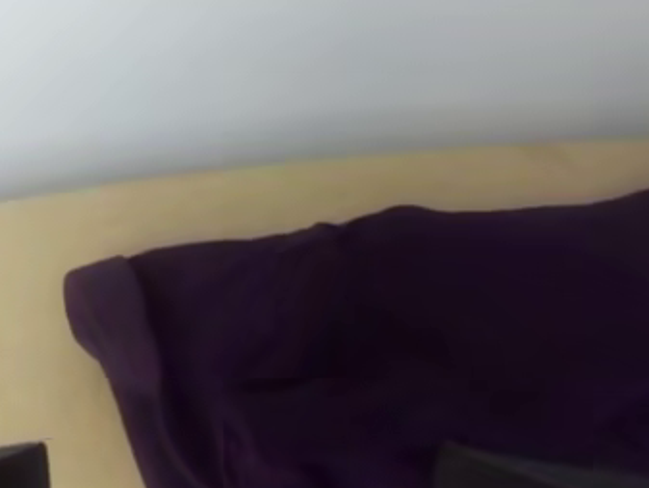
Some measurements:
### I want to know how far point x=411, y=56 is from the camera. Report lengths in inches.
20.4 inches

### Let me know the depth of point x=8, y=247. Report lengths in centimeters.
29.4 centimeters

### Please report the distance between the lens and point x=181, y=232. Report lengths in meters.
0.323 meters

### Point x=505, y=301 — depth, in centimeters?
30.0 centimeters

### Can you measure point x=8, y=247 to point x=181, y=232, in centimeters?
8.6 centimeters

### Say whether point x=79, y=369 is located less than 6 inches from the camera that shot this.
no

